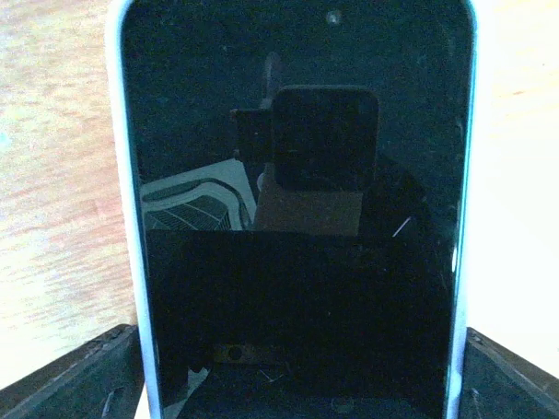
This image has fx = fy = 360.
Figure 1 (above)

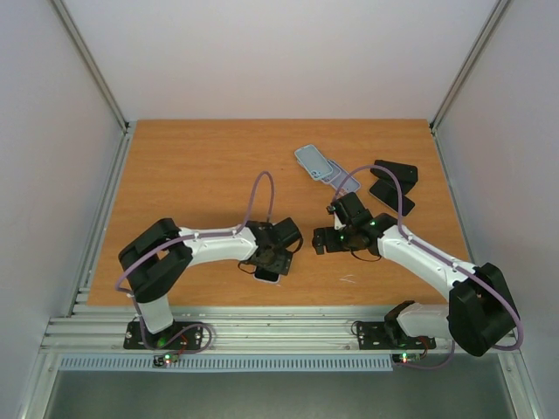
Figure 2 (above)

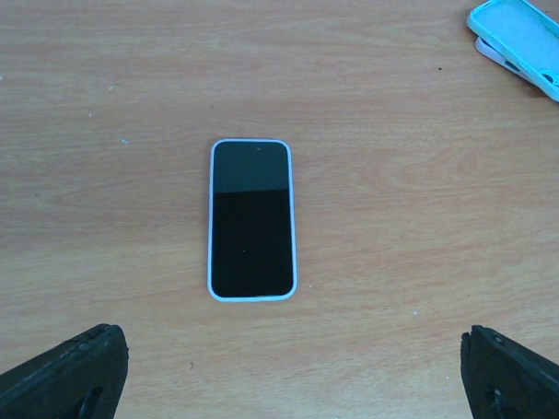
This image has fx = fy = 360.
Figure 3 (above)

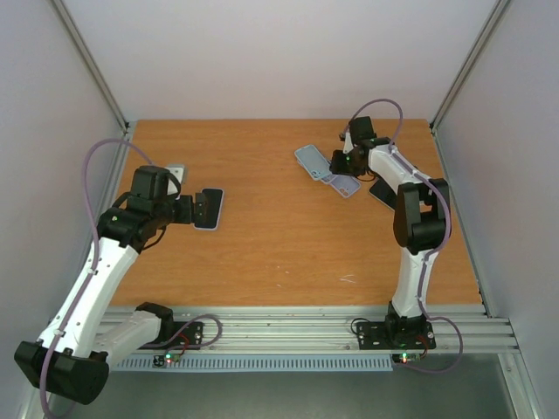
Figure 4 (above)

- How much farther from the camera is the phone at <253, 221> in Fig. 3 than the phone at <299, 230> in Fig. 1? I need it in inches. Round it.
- 10 in.
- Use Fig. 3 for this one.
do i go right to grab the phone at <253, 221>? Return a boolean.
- False
